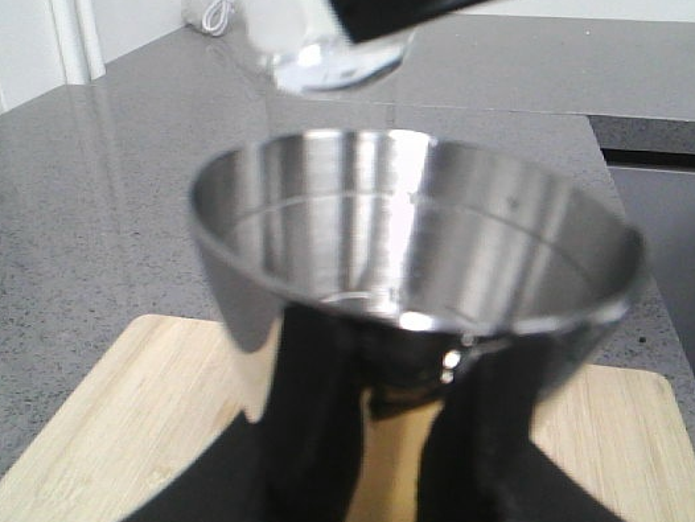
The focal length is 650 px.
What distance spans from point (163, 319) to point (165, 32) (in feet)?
2.620

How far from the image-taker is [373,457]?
0.071 meters

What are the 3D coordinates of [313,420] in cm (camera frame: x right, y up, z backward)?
(-0.3, -1.5, -6.4)

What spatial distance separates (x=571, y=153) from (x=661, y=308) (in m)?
0.256

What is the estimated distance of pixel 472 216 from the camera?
0.143 meters

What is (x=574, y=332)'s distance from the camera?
0.236 ft

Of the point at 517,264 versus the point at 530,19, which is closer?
the point at 517,264

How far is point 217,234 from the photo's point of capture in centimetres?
8.6

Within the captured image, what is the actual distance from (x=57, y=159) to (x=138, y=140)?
0.076 m

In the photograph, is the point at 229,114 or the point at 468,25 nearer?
the point at 229,114

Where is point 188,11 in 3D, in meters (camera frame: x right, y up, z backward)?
(-0.263, 0.413, -1.069)

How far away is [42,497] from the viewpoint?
10.41 inches

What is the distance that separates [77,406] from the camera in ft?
1.005

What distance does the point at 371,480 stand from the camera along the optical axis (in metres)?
0.075

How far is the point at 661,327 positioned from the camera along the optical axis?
38.5cm

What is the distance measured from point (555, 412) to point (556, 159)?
36.5cm

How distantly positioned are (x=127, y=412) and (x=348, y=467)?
25.5cm

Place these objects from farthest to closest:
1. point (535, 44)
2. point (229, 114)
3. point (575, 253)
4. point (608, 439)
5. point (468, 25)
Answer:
1. point (468, 25)
2. point (535, 44)
3. point (229, 114)
4. point (608, 439)
5. point (575, 253)

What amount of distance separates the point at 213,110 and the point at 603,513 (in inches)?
27.61

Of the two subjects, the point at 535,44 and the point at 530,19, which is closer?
the point at 535,44

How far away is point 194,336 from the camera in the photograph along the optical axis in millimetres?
348

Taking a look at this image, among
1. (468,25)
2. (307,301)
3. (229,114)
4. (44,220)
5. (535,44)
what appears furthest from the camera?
(468,25)

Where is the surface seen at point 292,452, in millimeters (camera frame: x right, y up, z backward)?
(-6, -20, -71)
